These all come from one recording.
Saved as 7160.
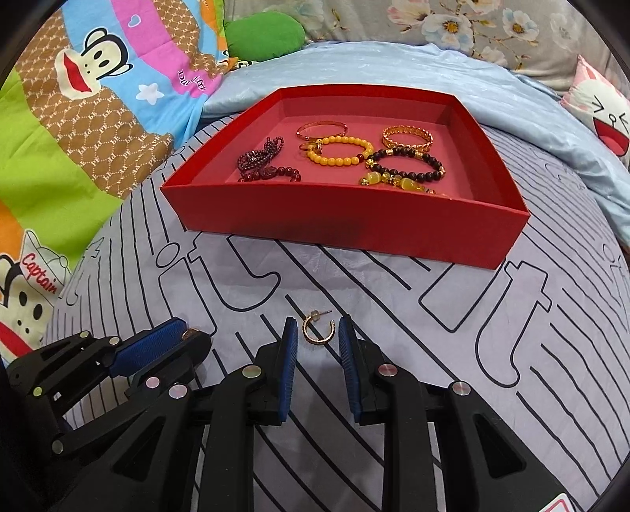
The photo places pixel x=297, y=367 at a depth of 11.8 cm.
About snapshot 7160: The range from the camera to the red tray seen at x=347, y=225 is 13.5 cm.
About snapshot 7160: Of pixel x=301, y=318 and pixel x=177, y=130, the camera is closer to pixel x=301, y=318.
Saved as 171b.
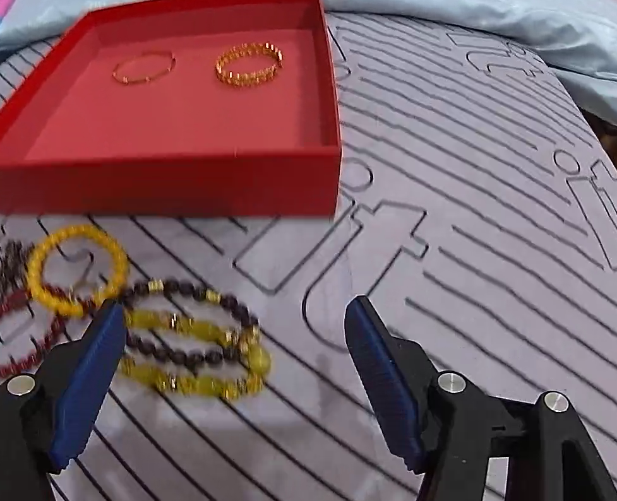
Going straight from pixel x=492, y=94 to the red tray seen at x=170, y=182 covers 27.2 cm.
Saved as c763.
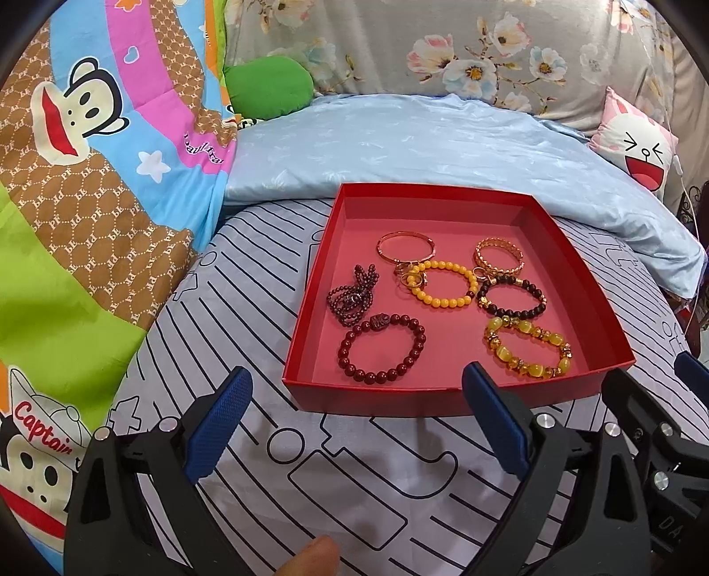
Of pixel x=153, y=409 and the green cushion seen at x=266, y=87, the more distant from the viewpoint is the green cushion seen at x=266, y=87.
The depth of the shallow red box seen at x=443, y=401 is 13.6 cm.
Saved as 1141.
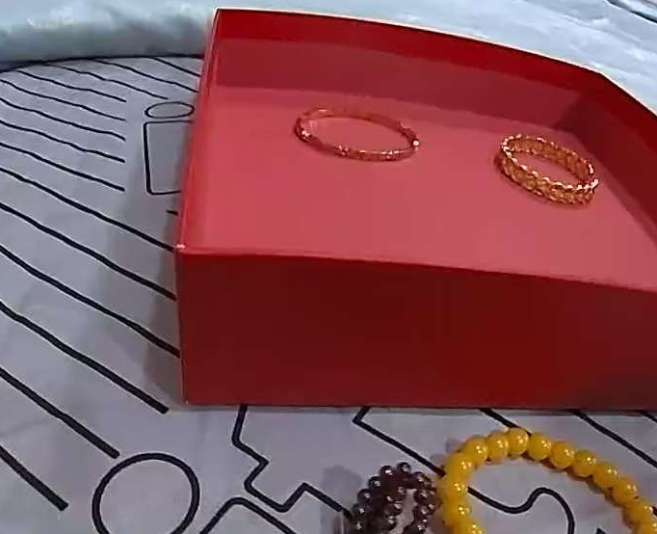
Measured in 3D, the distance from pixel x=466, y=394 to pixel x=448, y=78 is 24.1 cm.
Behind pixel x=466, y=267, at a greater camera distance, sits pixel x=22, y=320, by 3.8 cm.
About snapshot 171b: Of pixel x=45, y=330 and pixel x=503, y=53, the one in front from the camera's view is pixel x=45, y=330.
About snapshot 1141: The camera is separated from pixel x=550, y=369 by 15.2 cm.
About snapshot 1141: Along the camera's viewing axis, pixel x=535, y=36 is 47.1 cm out.
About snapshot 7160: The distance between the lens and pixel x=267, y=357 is 9.0 cm.
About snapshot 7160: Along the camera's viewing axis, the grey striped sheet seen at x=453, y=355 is 10.7 cm out.
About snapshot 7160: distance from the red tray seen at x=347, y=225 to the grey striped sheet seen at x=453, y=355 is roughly 9.3 cm
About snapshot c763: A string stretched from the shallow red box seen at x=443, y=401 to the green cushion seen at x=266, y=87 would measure 97.8 cm.
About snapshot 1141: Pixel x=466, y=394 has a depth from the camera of 15.6 cm.
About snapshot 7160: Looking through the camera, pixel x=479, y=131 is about 15.1 cm away.
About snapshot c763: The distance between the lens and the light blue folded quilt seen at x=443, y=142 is 45.5 cm.
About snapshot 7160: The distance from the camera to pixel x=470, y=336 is 11.1 cm.
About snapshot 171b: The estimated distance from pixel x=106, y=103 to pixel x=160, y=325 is 21.3 cm.
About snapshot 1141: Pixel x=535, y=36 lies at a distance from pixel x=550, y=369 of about 41.3 cm.
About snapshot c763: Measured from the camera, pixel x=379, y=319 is 21.1 cm away.
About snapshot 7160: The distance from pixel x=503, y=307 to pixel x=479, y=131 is 14.7 cm.
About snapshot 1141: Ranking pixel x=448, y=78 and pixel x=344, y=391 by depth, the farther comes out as pixel x=448, y=78.
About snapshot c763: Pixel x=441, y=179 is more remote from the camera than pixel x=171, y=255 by 5.1 cm.
